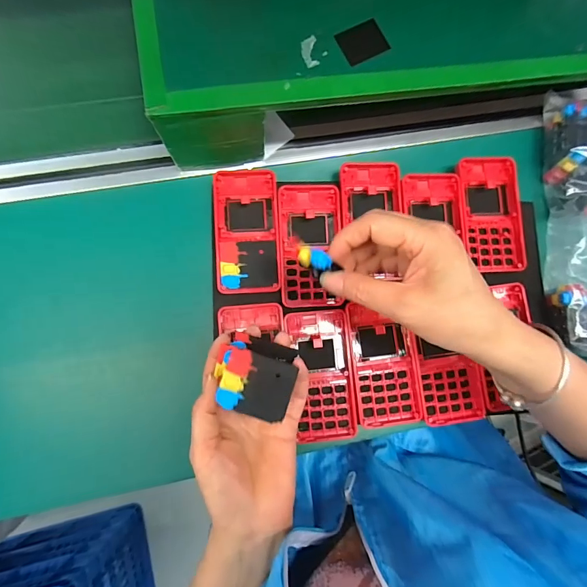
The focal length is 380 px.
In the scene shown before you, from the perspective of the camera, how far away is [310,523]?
36.4 cm

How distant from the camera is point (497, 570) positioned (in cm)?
23.2

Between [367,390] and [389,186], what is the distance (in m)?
0.212

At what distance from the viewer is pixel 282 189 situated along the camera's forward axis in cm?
37.7

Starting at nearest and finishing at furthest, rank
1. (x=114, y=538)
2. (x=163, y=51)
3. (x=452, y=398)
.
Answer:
1. (x=163, y=51)
2. (x=452, y=398)
3. (x=114, y=538)

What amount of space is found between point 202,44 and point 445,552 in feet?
1.373

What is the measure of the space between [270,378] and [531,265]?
322mm

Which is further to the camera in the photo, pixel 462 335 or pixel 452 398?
pixel 452 398

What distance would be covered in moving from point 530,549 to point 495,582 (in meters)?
0.067

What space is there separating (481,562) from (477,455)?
0.222m

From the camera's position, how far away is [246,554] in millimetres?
276

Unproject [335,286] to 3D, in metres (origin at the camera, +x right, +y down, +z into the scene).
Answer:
(0.029, -0.005, 0.266)

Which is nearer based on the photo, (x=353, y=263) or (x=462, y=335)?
(x=462, y=335)

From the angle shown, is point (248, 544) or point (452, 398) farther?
point (452, 398)

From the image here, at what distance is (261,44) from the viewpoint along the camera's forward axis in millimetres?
306

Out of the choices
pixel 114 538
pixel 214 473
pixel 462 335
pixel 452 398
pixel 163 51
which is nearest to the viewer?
pixel 462 335

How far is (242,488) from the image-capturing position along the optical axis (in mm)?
274

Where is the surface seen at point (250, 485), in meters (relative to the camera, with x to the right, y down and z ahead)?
(-0.032, 0.141, 0.278)

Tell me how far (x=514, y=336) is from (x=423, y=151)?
28.1cm

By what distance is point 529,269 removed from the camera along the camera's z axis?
16.44 inches

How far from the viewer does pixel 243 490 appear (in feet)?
0.900

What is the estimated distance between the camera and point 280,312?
0.365 metres

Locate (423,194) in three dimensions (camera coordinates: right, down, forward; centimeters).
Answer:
(13.7, -10.5, 39.9)
